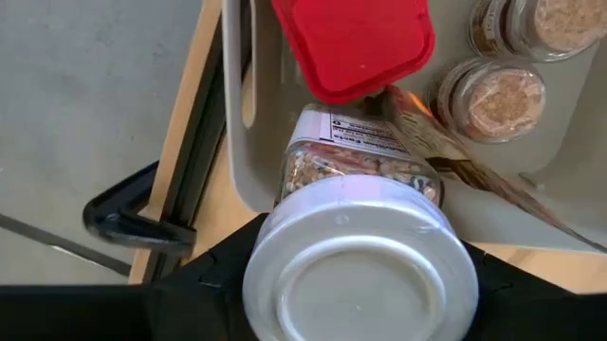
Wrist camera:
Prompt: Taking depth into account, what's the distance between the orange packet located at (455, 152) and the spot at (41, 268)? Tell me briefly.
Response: Just about 174.4 cm.

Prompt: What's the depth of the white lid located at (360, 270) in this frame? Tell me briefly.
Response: Maybe 5.8 cm.

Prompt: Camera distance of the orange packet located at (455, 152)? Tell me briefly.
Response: Maybe 11.1 cm.

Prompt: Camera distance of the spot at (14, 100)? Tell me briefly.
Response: 106.7 cm or so.

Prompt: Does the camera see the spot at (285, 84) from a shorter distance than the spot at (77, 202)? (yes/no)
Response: Yes

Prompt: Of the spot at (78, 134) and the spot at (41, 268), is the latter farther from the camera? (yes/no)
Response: Yes

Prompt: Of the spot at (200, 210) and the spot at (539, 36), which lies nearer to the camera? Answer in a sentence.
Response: The spot at (539, 36) is nearer the lens.

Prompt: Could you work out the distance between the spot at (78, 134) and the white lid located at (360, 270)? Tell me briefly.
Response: Estimated: 132.7 cm.

